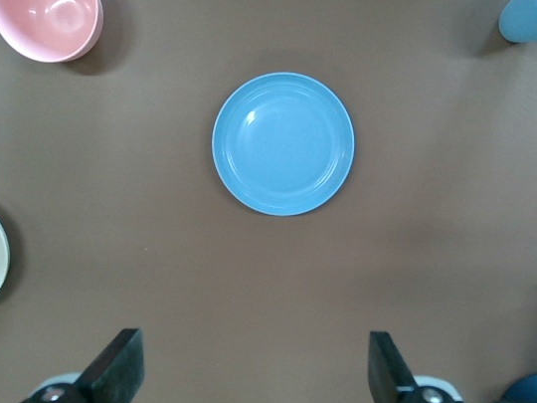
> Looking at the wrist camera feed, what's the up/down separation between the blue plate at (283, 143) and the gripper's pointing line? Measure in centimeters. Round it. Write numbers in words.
up by ten centimetres
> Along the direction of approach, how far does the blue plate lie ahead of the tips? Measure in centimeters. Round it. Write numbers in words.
forty-one centimetres
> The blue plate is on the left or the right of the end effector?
right
